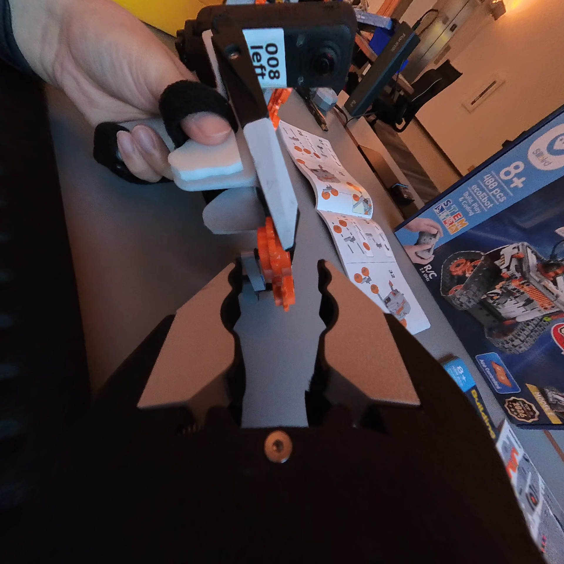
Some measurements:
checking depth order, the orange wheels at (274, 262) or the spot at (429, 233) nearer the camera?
Going with the orange wheels at (274, 262).
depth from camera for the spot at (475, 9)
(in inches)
It's 190.1 in away.
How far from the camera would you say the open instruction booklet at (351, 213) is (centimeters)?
The depth is 35.2 cm.
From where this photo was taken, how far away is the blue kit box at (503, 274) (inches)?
Depth: 11.9 in.
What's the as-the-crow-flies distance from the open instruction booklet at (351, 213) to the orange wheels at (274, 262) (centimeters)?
Close to 26.9 cm.
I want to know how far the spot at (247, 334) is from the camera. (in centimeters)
Maybe 17.8 cm.
